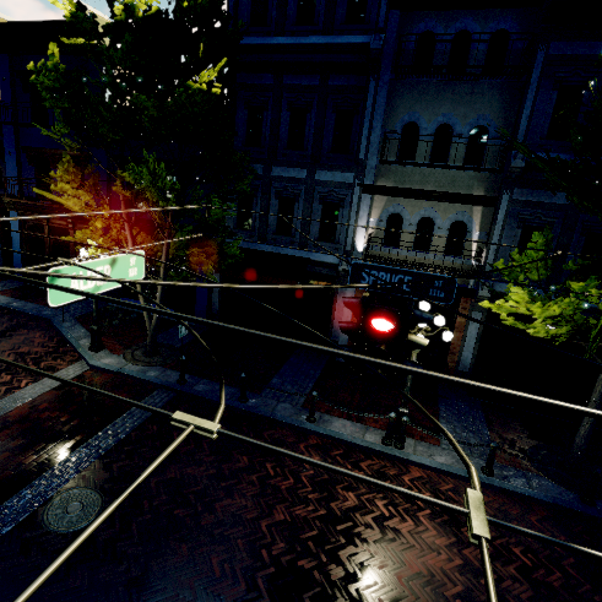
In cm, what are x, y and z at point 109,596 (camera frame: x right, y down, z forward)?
(-290, 445, 595)

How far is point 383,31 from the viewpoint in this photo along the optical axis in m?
11.5

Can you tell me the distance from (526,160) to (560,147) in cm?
113

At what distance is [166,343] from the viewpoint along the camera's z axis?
13942mm

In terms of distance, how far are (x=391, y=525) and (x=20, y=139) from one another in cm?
2017

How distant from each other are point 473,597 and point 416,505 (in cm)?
186

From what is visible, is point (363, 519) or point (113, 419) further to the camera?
point (113, 419)

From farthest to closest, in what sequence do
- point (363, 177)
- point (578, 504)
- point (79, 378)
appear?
1. point (363, 177)
2. point (79, 378)
3. point (578, 504)

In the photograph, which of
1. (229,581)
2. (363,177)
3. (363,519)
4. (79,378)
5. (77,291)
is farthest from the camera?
(363,177)

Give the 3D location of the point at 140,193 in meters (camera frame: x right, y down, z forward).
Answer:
(-4.43, -2.99, 10.45)

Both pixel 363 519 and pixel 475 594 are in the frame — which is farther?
pixel 363 519

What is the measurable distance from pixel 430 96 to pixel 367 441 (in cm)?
1013

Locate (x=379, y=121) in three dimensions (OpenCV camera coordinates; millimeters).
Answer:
(2449, -5657, 12289)

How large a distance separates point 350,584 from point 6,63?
21.4m

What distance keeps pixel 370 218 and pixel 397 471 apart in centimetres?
773

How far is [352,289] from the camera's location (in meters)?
13.6

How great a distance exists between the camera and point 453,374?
12.7 m

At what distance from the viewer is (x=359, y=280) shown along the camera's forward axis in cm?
696

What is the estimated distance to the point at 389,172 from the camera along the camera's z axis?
1275 centimetres

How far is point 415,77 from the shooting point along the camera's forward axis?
38.6 feet

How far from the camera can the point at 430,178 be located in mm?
12450

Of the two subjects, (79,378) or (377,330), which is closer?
(377,330)

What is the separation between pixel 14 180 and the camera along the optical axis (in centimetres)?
1530
